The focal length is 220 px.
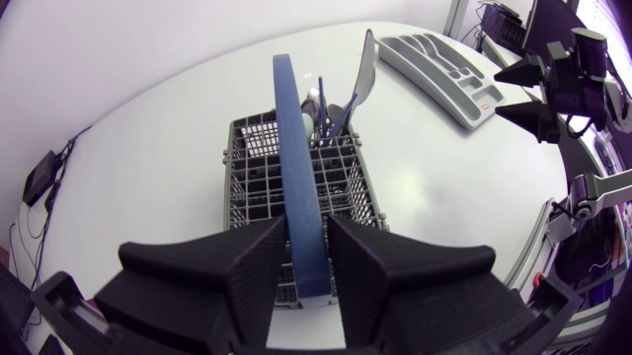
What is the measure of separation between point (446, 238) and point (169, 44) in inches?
31.55

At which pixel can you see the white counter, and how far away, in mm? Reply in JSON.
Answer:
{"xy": [148, 148], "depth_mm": 411}

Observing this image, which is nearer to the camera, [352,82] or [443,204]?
[443,204]

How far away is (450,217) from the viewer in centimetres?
30.9

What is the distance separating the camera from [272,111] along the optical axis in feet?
0.912

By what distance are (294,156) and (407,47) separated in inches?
23.55

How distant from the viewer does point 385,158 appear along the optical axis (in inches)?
14.91

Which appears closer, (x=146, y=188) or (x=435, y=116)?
(x=146, y=188)

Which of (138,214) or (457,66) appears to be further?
(457,66)

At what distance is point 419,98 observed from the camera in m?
0.475

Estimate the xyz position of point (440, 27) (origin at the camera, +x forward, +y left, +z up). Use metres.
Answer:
(1.021, -0.834, 0.833)

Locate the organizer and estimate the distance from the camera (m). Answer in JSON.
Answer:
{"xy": [434, 64], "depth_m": 0.482}

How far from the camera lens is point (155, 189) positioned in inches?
13.87

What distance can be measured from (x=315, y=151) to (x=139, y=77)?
62.9 cm

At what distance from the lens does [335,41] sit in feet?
2.076

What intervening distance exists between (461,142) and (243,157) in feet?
1.419

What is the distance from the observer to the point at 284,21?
642 millimetres

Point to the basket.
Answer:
[259,187]

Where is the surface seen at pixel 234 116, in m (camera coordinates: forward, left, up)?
(0.448, 0.152, 0.093)

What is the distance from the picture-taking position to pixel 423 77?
45.3cm
